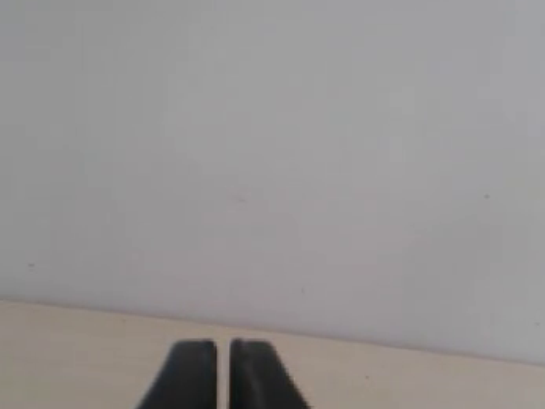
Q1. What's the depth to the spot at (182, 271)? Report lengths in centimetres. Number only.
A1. 69.6

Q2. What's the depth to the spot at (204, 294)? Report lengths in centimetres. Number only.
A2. 71.0

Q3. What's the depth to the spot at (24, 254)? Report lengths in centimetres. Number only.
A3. 66.2

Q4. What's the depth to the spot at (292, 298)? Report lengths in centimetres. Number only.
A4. 72.9

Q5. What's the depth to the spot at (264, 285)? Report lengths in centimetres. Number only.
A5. 71.8

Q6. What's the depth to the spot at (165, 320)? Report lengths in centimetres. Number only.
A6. 70.2

